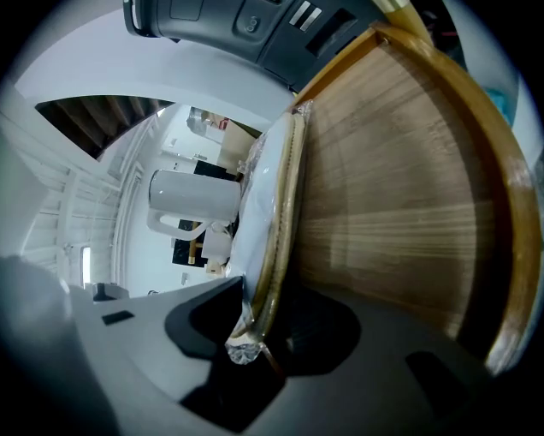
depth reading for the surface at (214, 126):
41.1 inches
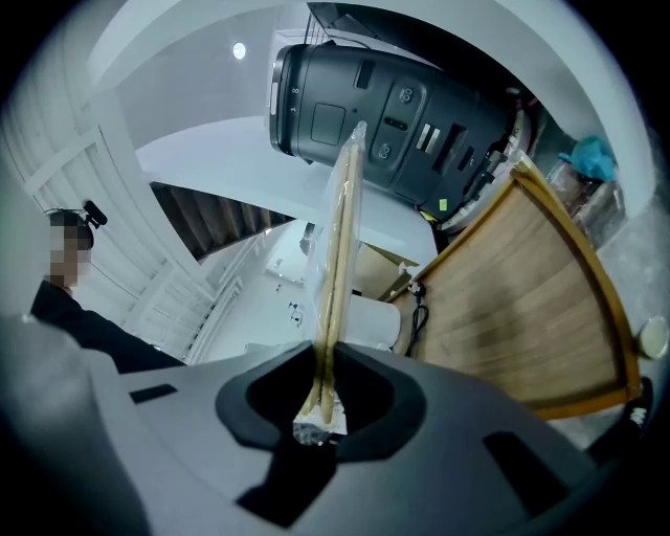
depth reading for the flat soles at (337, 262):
4.2 inches
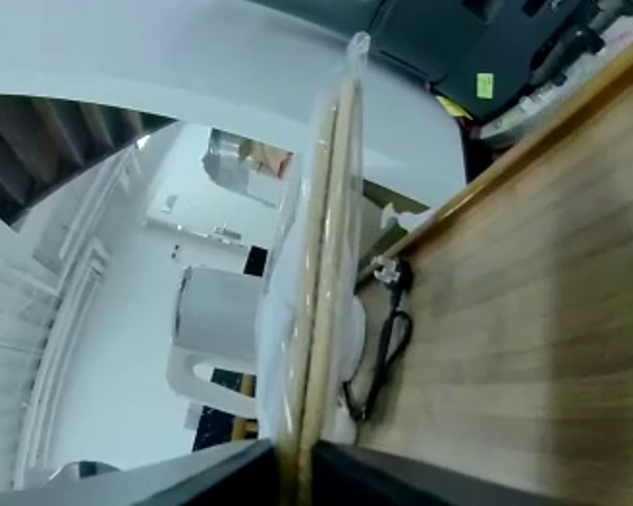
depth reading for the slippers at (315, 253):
4.3 inches
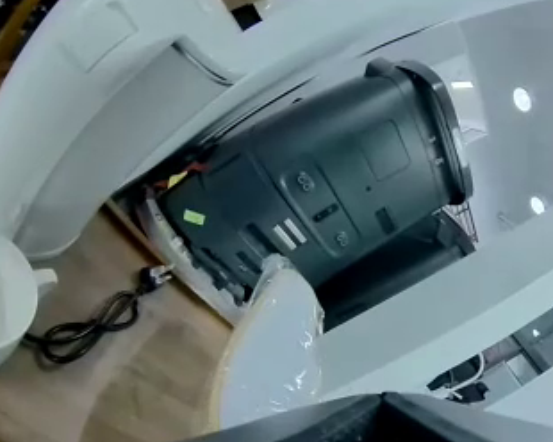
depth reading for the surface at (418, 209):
33.2 inches
